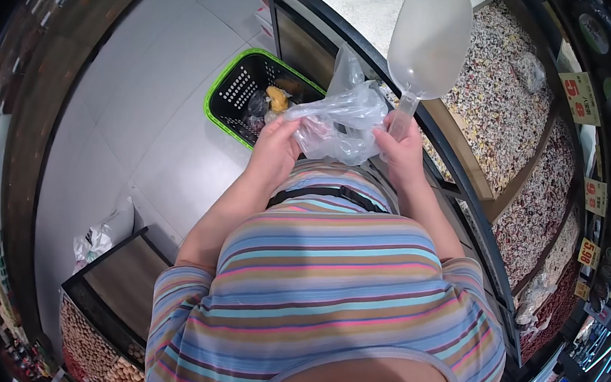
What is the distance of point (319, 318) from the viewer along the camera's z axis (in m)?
0.166

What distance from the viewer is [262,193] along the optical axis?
0.324m

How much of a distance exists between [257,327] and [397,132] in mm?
301

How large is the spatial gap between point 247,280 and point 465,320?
0.222 metres

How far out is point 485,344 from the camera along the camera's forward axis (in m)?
0.134

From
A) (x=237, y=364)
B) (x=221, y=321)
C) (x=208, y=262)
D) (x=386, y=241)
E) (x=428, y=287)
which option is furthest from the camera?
(x=208, y=262)

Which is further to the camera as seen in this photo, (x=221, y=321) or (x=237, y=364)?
(x=221, y=321)

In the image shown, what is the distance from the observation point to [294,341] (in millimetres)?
148

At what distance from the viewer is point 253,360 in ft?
0.437

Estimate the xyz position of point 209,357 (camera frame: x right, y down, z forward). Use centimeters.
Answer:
(-8.1, 13.6, 14.0)

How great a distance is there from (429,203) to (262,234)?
255 millimetres

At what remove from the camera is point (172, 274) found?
0.856 ft

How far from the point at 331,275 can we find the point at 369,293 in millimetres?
40

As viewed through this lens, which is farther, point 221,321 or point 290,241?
point 290,241

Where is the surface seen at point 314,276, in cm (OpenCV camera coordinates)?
(0.8, 7.9, 20.3)

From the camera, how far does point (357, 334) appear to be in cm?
15.1

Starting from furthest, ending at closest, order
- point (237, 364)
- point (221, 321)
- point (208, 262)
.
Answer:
point (208, 262) → point (221, 321) → point (237, 364)

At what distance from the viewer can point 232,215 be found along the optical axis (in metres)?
0.313

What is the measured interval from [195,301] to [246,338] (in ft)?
0.273

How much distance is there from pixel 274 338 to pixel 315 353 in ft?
0.112

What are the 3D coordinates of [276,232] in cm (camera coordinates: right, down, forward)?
(-3.1, 4.3, 23.5)

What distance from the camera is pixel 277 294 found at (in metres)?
0.188
